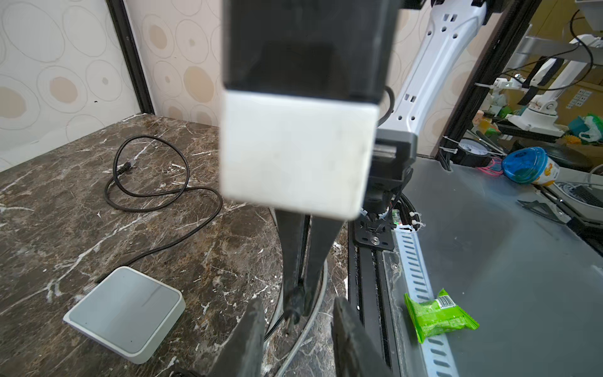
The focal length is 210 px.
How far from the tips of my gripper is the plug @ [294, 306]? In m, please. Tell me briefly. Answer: The gap between the jaw tips and the plug @ [294, 306] is about 0.013 metres.
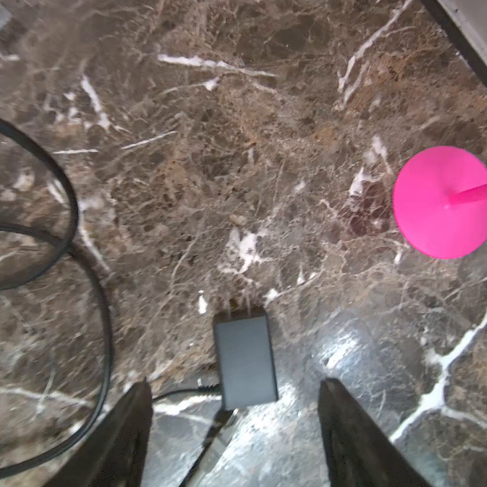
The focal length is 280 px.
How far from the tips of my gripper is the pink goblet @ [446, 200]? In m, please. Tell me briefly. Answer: The gap between the jaw tips and the pink goblet @ [446, 200] is about 0.193 metres.
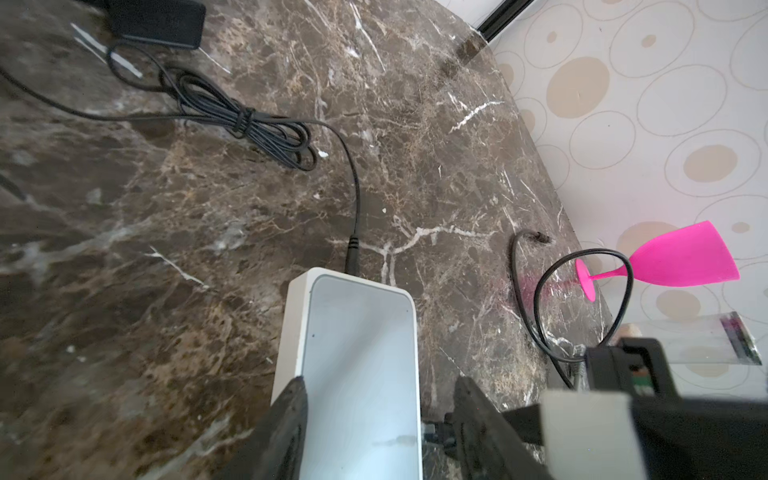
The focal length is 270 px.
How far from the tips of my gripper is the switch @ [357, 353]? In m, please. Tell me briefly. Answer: The gap between the jaw tips and the switch @ [357, 353] is about 0.032 metres.
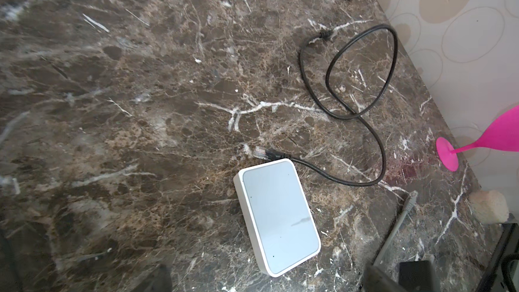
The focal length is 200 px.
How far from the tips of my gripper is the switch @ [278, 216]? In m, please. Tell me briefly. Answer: The gap between the jaw tips and the switch @ [278, 216] is about 0.114 metres.
